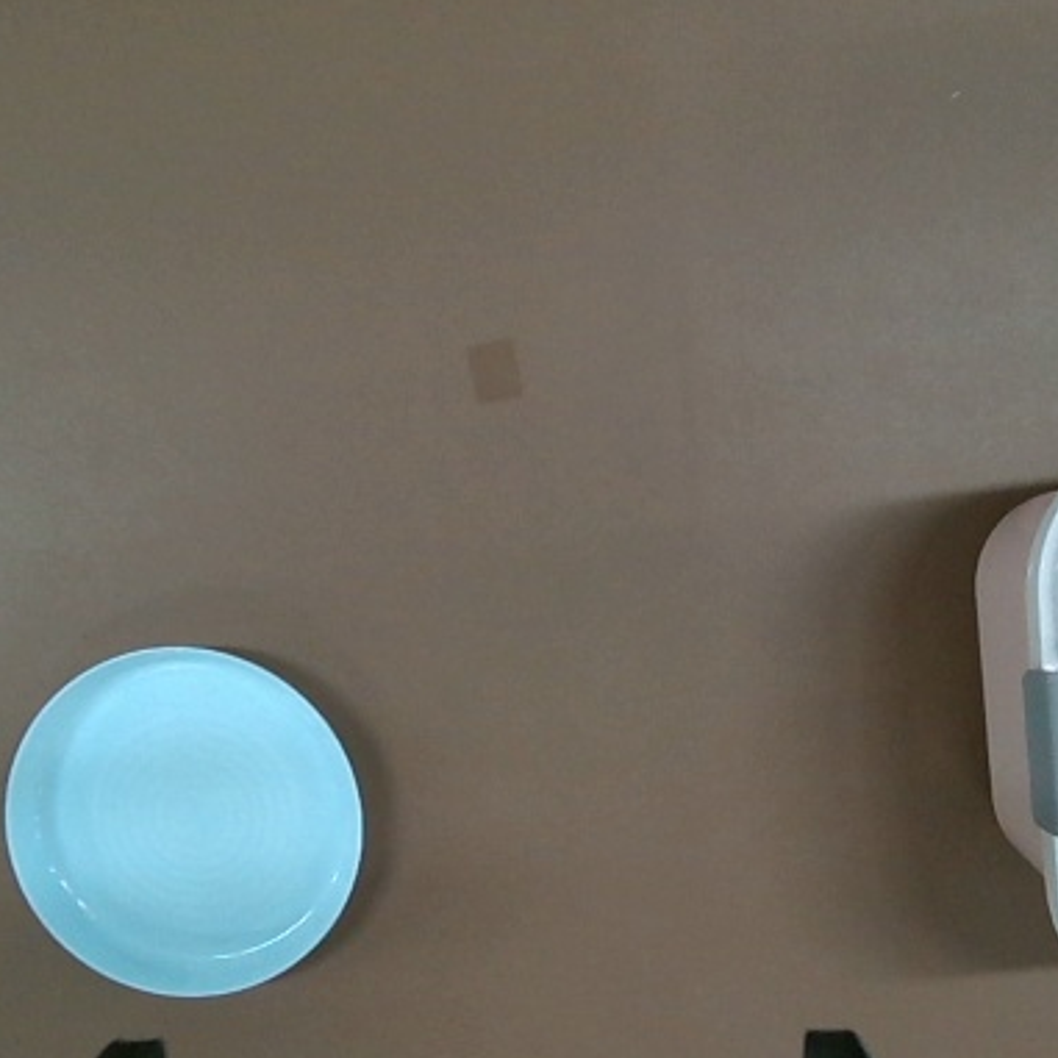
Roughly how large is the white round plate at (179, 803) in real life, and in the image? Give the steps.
Real size ≈ 18.4 cm
Edge pixels: (6, 821), (359, 821)
Apparent size = 359 - 6 = 353 px
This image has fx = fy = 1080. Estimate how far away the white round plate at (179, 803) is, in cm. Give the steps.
Depth = focal length * real size / apparent size = 1080 * 18.4 / 353 = 56.3 cm
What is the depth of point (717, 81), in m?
0.531
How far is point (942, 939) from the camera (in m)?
0.576
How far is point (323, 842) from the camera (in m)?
0.567
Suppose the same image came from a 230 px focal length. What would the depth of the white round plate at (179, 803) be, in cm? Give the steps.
Depth = focal length * real size / apparent size = 230 * 18.4 / 353 = 12.0 cm
